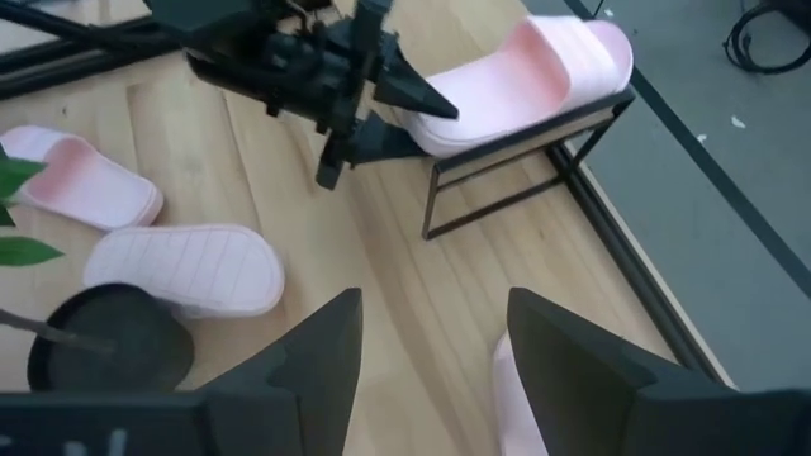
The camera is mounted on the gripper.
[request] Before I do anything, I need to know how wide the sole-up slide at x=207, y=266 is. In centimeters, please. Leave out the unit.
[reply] 9.8
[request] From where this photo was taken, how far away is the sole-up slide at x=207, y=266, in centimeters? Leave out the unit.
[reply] 43.0
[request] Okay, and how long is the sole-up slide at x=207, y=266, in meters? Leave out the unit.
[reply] 0.223
